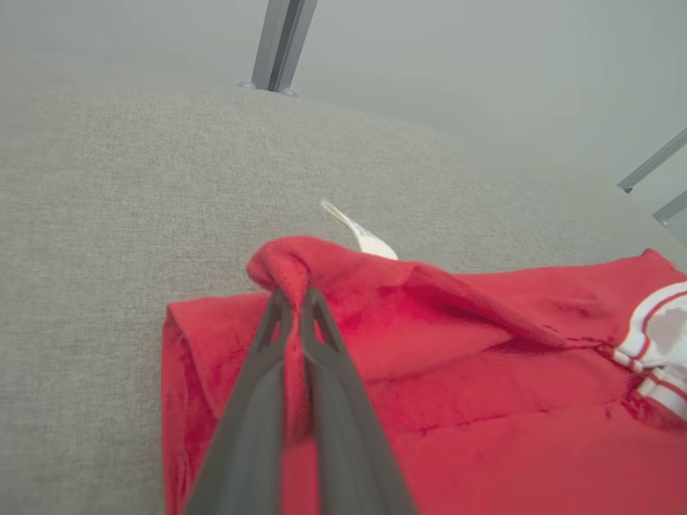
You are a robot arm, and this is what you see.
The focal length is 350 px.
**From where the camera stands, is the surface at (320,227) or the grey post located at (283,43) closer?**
surface at (320,227)

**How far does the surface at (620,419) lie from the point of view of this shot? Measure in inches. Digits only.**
8.4

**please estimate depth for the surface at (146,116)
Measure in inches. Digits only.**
9.1

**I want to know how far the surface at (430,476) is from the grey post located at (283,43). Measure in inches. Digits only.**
24.6

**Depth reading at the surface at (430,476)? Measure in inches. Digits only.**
5.7

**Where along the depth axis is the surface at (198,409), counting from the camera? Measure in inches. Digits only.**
4.8

